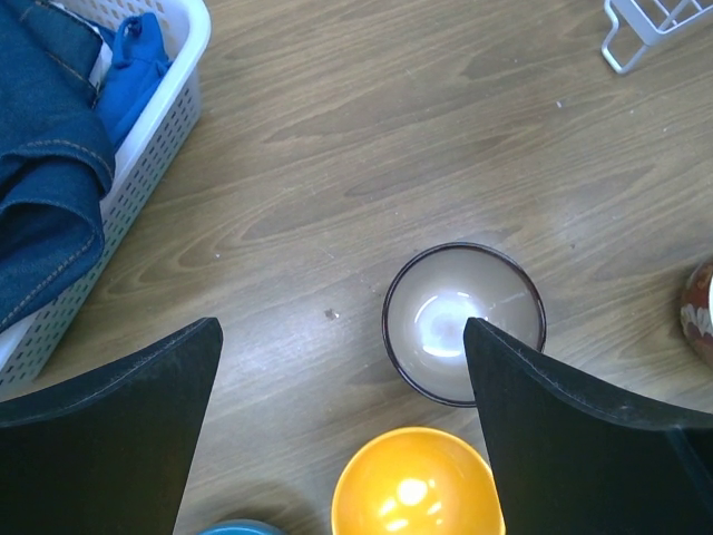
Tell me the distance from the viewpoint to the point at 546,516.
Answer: 3 inches
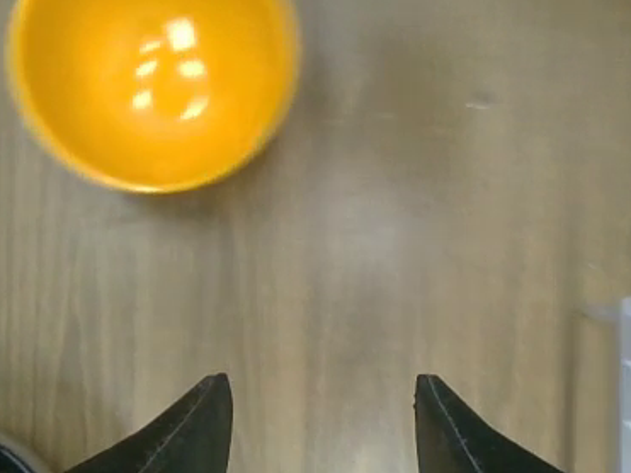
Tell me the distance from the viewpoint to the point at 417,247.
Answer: 13 inches
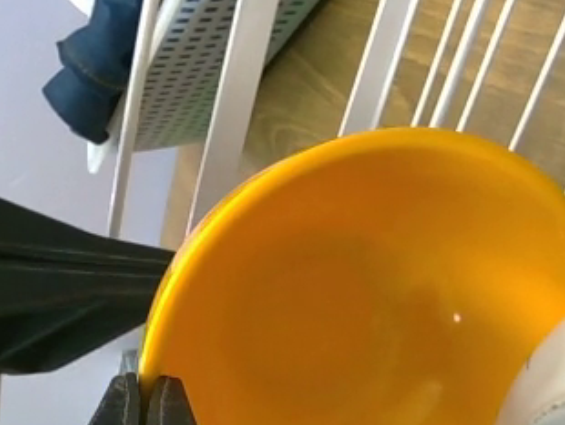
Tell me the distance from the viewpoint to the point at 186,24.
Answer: 17 inches
